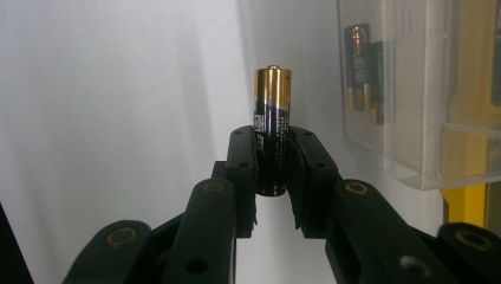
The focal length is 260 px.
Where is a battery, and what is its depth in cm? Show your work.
Location: (272, 77)
Endpoints: (272, 65), (272, 195)
Span in pixels = 195 - 65 = 130 px
Physical span ≈ 4.9 cm
Distance = focal length * physical span / span in pixels = 260 * 4.9 / 130 = 9.8 cm
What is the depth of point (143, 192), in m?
0.187
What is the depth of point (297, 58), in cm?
17.8
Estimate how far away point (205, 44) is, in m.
0.169
